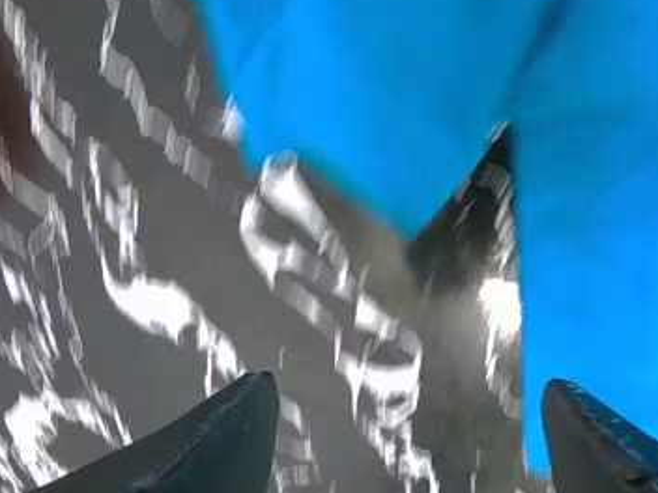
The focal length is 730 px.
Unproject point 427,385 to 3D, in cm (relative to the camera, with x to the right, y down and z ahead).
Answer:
(2.9, 4.1, 21.1)

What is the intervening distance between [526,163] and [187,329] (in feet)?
0.393

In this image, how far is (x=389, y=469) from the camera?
0.224 meters

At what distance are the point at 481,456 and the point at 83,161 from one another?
151 mm

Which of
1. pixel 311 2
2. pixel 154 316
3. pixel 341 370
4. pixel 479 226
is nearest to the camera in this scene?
pixel 311 2

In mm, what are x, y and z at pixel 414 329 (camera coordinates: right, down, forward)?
(25, 24, 208)

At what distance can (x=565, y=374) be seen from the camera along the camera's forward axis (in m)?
0.191

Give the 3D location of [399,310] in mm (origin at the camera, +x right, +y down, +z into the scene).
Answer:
(20, 19, 209)

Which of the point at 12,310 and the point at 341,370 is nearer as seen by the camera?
the point at 341,370

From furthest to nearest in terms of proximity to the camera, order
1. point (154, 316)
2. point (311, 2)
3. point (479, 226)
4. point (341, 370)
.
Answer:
point (154, 316) → point (341, 370) → point (479, 226) → point (311, 2)

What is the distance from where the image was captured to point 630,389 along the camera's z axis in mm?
184

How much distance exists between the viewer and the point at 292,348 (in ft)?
0.739

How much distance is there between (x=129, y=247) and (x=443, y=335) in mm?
103

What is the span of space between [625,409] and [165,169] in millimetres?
149

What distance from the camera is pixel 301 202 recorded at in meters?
0.211

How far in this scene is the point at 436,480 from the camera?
219 mm

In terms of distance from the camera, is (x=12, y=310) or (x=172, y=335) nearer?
(x=172, y=335)

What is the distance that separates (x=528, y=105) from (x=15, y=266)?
177 mm

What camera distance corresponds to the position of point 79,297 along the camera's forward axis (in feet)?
0.821

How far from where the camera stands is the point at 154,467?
0.314 ft

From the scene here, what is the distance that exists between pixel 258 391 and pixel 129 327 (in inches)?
4.74

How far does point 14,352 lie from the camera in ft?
0.879

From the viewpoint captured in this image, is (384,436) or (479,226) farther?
(384,436)
